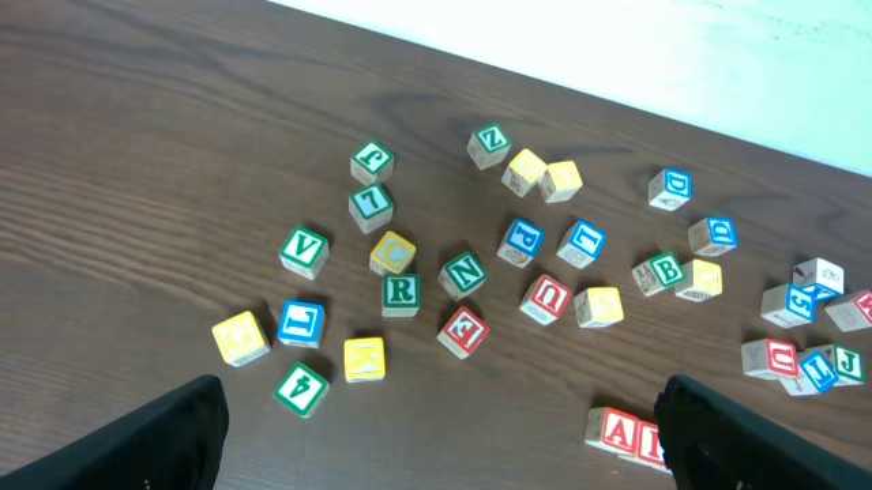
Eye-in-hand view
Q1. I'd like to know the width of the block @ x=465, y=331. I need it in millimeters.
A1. 30 millimeters wide.

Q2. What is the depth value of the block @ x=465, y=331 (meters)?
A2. 0.363 meters or so.

